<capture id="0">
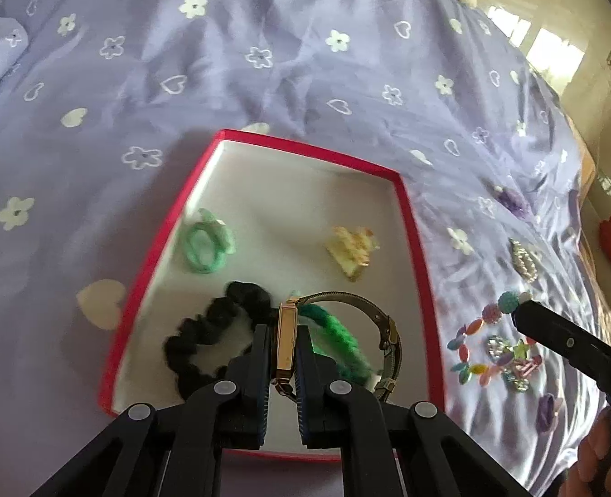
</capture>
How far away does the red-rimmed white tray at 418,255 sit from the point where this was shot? 0.240 meters.
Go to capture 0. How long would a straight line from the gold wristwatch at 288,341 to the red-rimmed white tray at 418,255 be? 0.175 meters.
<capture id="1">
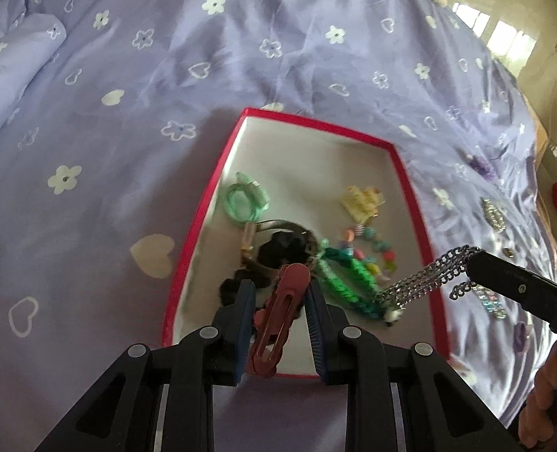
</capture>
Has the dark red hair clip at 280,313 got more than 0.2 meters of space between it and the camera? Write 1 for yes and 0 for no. 0
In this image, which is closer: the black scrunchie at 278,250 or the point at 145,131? The black scrunchie at 278,250.
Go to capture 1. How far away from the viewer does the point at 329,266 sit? 0.199 meters.
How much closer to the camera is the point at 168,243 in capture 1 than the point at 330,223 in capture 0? 0.087 meters.
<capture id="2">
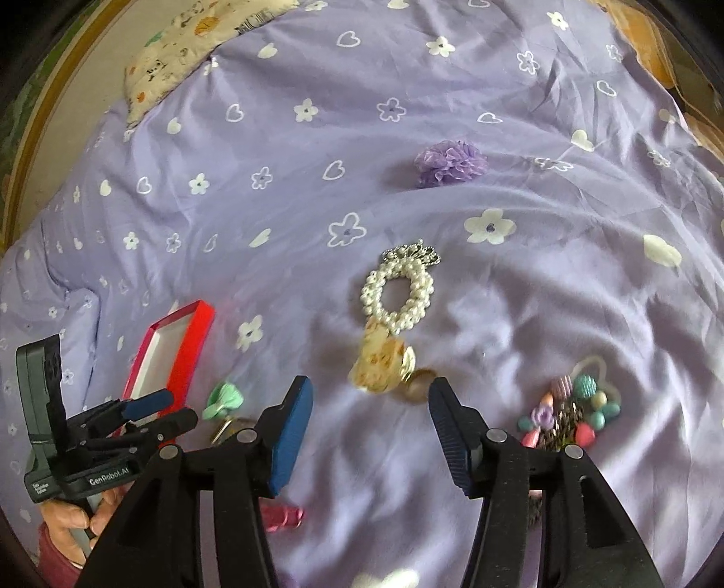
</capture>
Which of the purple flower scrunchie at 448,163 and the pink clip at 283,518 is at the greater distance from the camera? The purple flower scrunchie.
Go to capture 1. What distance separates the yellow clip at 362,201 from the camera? 0.223 meters.
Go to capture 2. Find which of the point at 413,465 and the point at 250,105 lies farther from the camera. The point at 250,105.
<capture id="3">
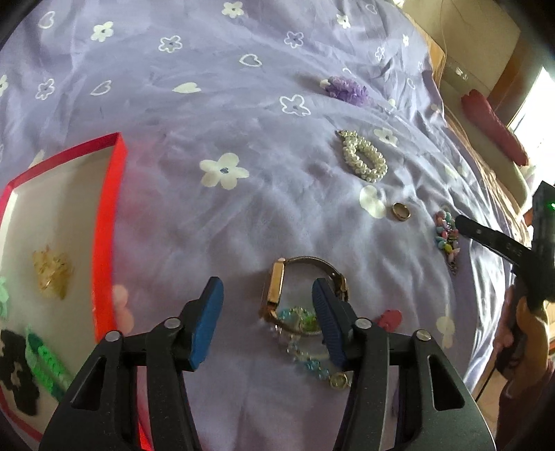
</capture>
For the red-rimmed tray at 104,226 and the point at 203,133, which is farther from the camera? The point at 203,133.
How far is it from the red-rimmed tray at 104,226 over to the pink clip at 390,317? 0.218 meters.
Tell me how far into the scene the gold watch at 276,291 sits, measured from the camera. 0.124 meters.
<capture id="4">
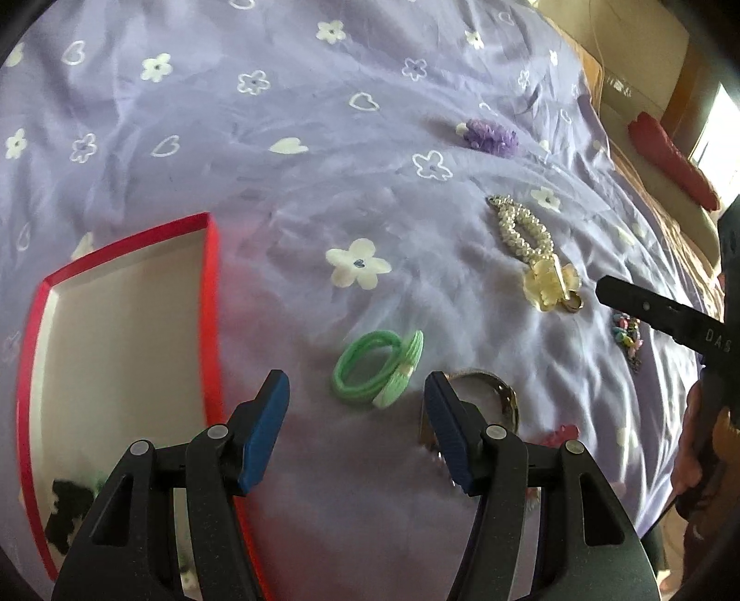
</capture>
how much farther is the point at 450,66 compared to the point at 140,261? 0.142 meters.
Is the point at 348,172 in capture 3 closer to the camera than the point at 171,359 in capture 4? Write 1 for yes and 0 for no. 0
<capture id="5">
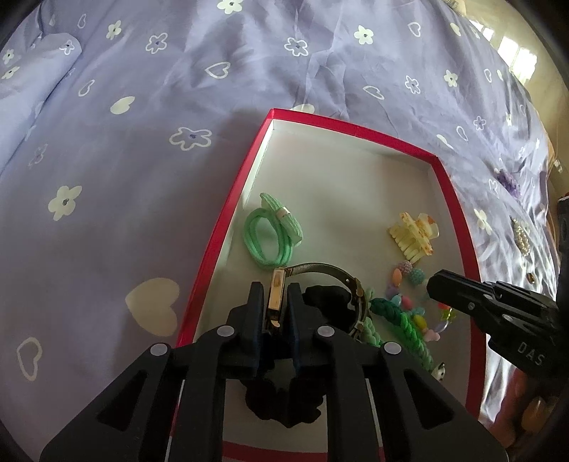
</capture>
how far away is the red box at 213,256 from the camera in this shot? 0.126 meters.
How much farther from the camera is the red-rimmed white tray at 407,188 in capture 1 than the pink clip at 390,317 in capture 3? 0.127 meters.
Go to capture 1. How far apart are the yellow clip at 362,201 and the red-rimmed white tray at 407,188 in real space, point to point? 0.081 meters.
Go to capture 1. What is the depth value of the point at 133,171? 0.204 meters.
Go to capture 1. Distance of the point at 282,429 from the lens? 0.110 meters.
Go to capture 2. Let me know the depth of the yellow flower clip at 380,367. 0.164 meters.
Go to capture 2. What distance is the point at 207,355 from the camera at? 0.288 meters.
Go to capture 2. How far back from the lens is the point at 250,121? 0.382 meters.
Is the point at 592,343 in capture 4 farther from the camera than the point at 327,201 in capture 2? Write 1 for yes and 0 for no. 0
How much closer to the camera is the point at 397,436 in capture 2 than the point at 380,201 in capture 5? 0.037 meters.
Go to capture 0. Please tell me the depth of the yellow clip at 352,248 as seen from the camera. 0.223 meters.
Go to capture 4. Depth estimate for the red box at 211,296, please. 0.160 meters.
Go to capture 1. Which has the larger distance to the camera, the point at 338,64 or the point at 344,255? The point at 338,64.
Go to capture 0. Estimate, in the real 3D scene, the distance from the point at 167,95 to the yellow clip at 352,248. 0.306 meters.
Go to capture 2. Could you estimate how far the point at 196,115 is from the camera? 0.361 meters.
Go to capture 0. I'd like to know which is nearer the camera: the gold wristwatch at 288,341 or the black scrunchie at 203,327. The gold wristwatch.
